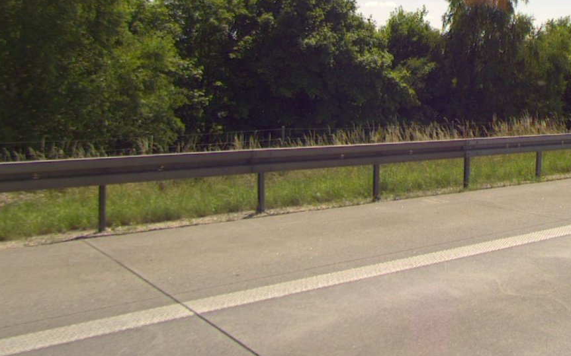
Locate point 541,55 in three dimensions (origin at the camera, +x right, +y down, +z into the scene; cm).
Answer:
(1474, -672, 3573)

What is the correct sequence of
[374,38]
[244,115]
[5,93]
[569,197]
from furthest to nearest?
[244,115] > [374,38] > [5,93] > [569,197]

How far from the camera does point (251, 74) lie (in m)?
32.4

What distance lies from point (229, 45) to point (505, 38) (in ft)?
50.3

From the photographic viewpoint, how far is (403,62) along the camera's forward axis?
3651cm

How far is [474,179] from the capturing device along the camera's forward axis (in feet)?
37.4

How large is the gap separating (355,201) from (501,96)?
2824cm

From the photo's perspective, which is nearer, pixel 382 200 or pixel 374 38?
pixel 382 200

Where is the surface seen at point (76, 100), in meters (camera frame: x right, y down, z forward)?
(-6.24, -2.34, 21.46)

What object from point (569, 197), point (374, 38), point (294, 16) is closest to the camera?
point (569, 197)

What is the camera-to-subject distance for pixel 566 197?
9.24 metres

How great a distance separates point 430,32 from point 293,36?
10.0m

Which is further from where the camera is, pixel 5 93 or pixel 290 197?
pixel 5 93

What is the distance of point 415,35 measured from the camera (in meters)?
37.1

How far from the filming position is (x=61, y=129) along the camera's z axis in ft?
75.5

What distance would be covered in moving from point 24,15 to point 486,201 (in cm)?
1535

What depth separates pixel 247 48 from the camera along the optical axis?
37829mm

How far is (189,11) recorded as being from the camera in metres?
35.9

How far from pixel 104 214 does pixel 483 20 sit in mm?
30320

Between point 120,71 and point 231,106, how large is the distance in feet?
37.8

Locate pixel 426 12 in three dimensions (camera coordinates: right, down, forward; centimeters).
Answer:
(859, -975, 3882)

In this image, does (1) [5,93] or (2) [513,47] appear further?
(2) [513,47]

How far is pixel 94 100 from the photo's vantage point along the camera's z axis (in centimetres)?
2185
